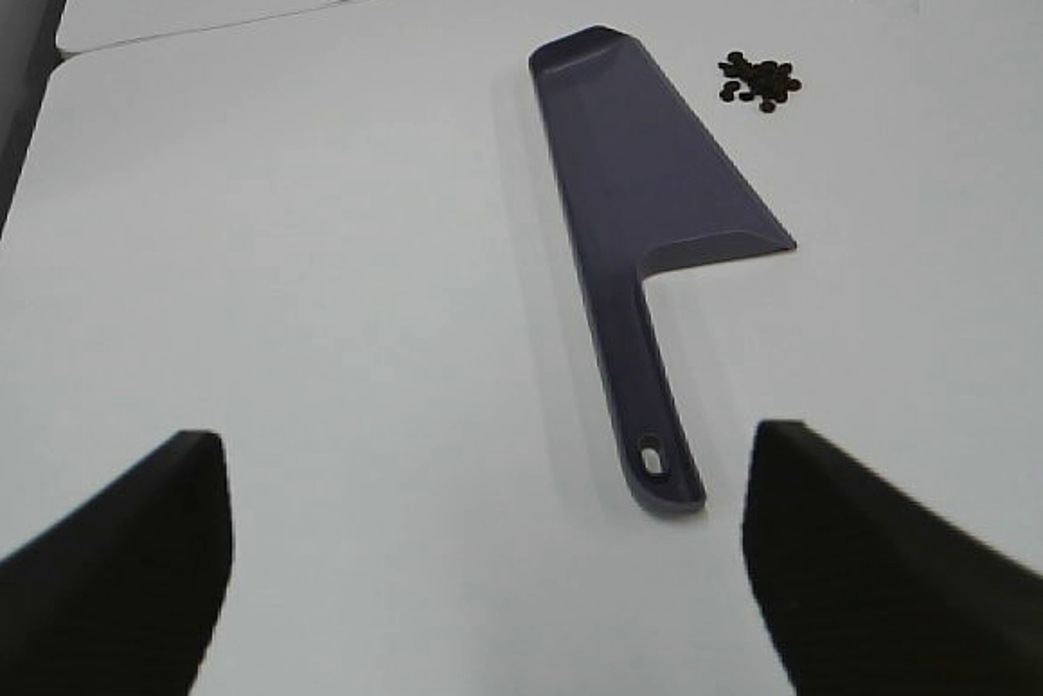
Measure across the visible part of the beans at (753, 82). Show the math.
Actual size ≈ 4.2 cm
Edges: (723, 75), (791, 91)
Apparent size = sqrt((791 - 723)^2 + (91 - 75)^2) = 70 px
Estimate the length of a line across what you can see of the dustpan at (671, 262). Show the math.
Actual size ≈ 11.3 cm
Edges: (581, 284), (790, 235)
Apparent size = sqrt((790 - 581)^2 + (284 - 235)^2) = 215 px
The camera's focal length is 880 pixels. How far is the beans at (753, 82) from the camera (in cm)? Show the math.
Distance from the camera = focal length * actual size / apparent size = 880 * 4.2 / 70 = 52.8 cm
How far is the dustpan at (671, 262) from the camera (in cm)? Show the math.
Distance from the camera = focal length * actual size / apparent size = 880 * 11.3 / 215 = 46.3 cm
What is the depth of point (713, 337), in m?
0.43
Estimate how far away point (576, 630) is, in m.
0.35
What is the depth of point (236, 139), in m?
0.57
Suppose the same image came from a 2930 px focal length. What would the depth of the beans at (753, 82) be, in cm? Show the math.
Distance from the camera = focal length * actual size / apparent size = 2930 * 4.2 / 70 = 175.8 cm
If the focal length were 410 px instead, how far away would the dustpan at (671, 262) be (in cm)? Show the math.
Distance from the camera = focal length * actual size / apparent size = 410 * 11.3 / 215 = 21.5 cm
